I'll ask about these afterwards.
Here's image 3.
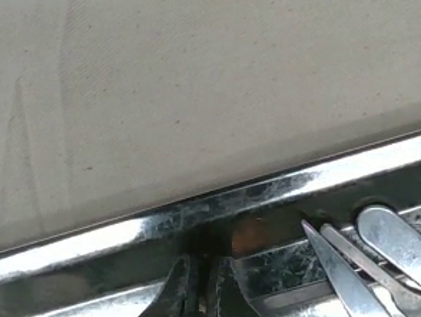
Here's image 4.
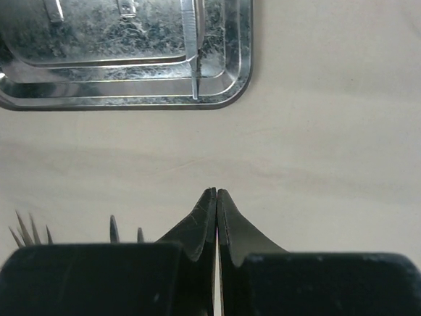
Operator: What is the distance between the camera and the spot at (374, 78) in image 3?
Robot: The spot at (374, 78) in image 3 sits 14.0 cm from the camera.
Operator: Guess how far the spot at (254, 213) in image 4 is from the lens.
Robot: Along the camera's viewing axis, the spot at (254, 213) in image 4 is 28.3 cm out.
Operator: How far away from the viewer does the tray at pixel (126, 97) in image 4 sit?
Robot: The camera is separated from the tray at pixel (126, 97) in image 4 by 24.6 cm.
